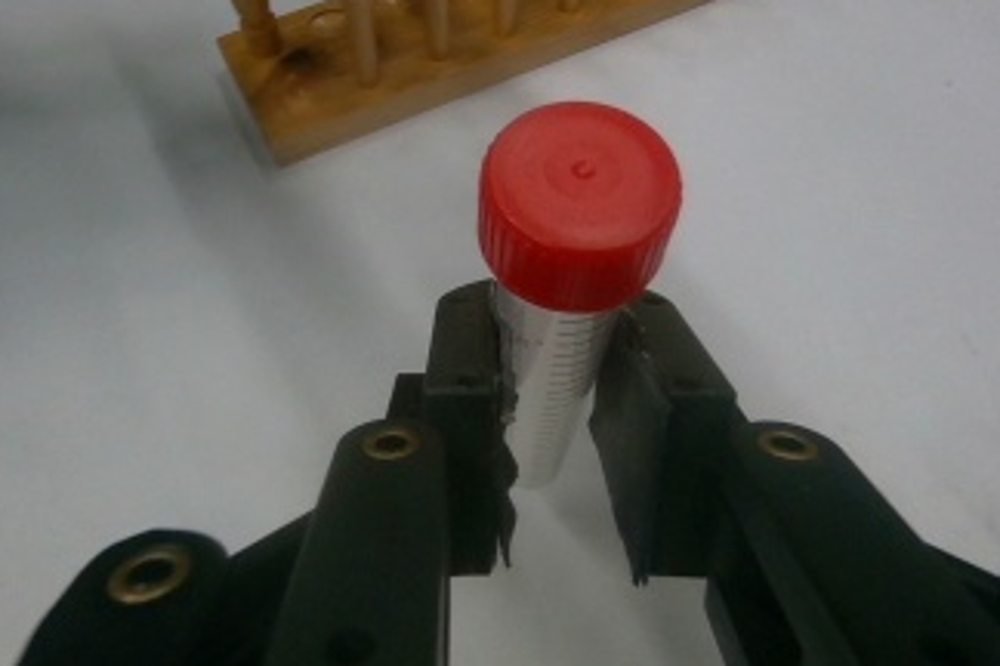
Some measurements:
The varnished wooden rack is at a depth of 10 in.
